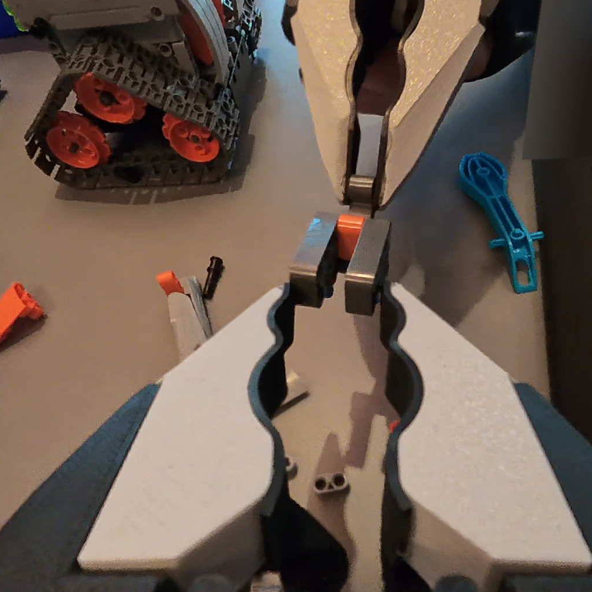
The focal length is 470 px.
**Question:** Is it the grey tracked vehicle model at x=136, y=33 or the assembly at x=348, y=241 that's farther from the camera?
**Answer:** the grey tracked vehicle model

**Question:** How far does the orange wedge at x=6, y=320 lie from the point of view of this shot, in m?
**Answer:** About 0.27 metres.

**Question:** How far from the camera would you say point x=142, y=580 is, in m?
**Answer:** Somewhere near 0.06 metres.

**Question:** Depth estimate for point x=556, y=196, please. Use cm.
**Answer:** 24 centimetres, roughly.

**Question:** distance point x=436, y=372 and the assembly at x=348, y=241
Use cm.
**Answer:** I'd say 6 centimetres.

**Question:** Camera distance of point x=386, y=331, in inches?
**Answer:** About 5 inches.

